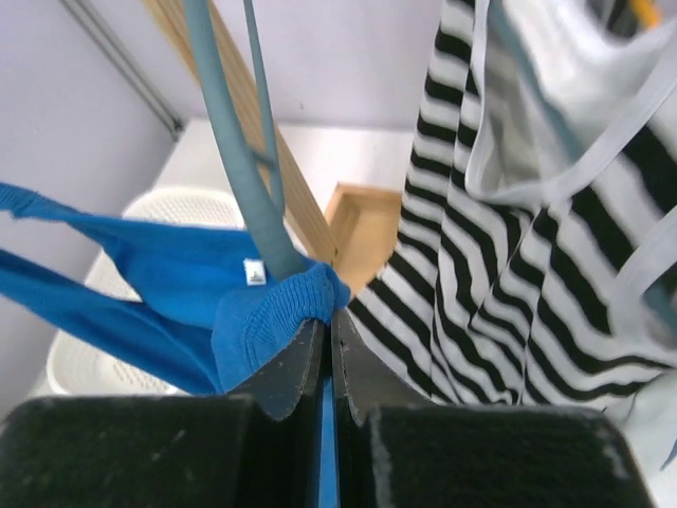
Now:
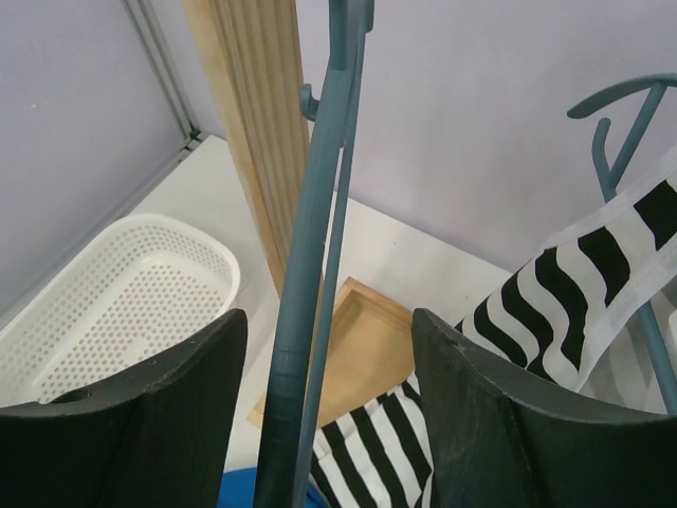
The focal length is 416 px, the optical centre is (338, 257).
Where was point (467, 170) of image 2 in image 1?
[408, 50]
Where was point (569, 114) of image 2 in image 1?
out of view
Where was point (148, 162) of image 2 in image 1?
[147, 162]
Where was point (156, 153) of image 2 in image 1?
[151, 152]
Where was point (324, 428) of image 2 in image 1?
[349, 305]
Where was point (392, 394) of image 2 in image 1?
[394, 252]
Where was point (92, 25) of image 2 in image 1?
[59, 49]
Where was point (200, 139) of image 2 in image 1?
[184, 128]
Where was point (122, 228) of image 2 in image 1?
[137, 209]
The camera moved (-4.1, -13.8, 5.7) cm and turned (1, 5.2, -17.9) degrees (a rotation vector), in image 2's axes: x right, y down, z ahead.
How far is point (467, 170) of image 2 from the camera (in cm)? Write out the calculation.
Same point in image 1: (408, 50)
Lens distortion: small
Without the rotation = (408, 50) rotated by (-1, -5.2, 17.9) degrees = (427, 87)
Shift in y = 87 − 170 = -83 px
Pixels from centre = 87 − 257 = -170 px
Depth = (focal length × move down − pixels from centre × move ahead) / shift = (416 × (-13.8) − (-170) × 5.7) / (-83) = (-5740.8 − (-969)) / (-83) = -4771.8 / (-83) = 57.5 cm
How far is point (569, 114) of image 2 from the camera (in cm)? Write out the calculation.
Same point in image 1: out of view, so can't triangulate
Depth ≈ 28.0 cm
